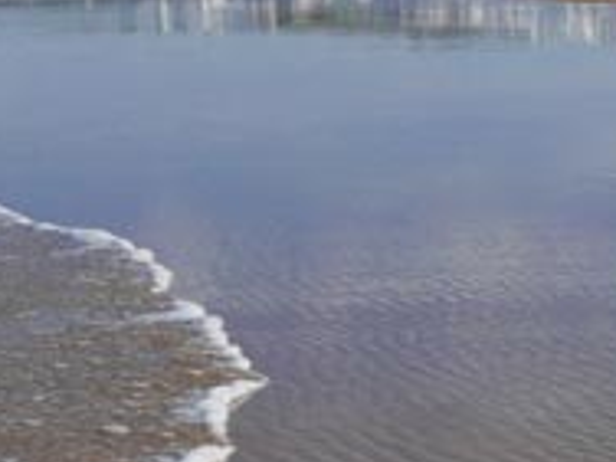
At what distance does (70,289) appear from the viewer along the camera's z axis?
9304mm

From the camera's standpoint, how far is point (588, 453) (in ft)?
20.5

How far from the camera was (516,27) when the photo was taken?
3221 centimetres

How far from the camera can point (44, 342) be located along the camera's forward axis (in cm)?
820

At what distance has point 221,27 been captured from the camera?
33.4m

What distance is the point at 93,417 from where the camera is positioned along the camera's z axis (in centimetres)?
702
